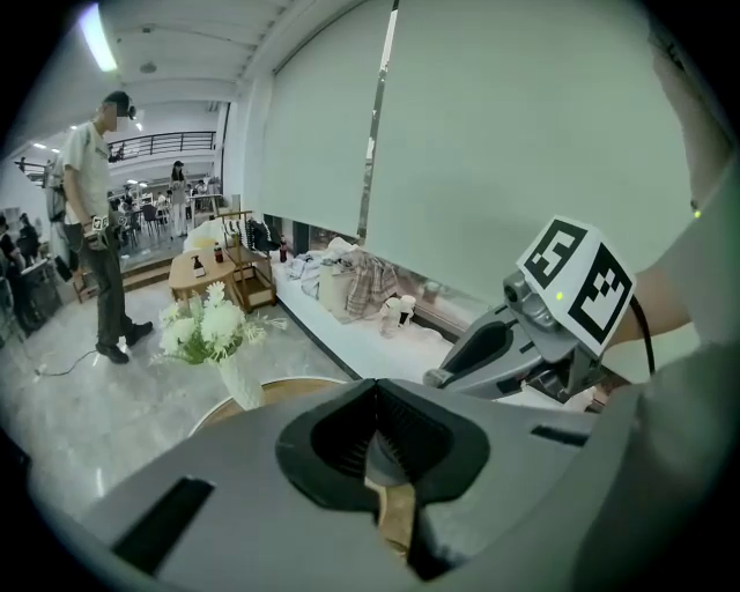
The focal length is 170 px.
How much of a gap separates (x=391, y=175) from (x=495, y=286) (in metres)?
0.630

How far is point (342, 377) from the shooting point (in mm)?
1004

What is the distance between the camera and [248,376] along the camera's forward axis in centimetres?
30.4

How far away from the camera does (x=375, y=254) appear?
87.7cm

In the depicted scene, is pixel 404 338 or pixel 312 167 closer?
pixel 404 338

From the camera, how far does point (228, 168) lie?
2.072 meters

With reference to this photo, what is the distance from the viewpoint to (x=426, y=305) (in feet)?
3.377

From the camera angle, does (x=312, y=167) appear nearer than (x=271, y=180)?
Yes

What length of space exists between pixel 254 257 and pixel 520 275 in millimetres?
1605

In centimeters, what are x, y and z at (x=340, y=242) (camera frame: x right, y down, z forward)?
(-17.7, -29.5, 95.5)

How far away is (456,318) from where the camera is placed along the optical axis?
91.1 cm

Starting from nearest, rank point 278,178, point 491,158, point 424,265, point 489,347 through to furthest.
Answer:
point 489,347 → point 491,158 → point 424,265 → point 278,178

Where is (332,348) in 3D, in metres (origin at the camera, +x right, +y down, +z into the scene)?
(-0.241, 0.332, 1.027)

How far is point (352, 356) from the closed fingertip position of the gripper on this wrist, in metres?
0.838

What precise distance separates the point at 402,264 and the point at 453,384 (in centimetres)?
68.1

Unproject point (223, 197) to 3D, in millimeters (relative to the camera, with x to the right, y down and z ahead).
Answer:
(-3118, -2052, 2740)

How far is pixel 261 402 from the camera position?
13.84 inches

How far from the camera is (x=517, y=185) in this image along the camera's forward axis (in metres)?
0.410

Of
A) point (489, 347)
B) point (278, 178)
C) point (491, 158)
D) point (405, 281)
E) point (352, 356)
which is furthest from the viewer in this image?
point (278, 178)

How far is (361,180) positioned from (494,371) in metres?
0.928

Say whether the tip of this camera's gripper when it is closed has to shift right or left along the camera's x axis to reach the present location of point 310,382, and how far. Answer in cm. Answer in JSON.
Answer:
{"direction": "left", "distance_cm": 18.7}

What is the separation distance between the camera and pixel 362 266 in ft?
2.515

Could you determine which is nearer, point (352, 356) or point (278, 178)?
point (352, 356)

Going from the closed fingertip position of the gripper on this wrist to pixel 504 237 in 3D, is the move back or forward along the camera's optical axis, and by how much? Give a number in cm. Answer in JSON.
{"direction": "forward", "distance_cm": 38.0}

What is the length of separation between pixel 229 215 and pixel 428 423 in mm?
2150

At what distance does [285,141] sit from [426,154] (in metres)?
1.366

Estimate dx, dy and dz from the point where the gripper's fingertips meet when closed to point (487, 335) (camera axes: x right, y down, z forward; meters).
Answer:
(0.118, -0.008, 0.058)
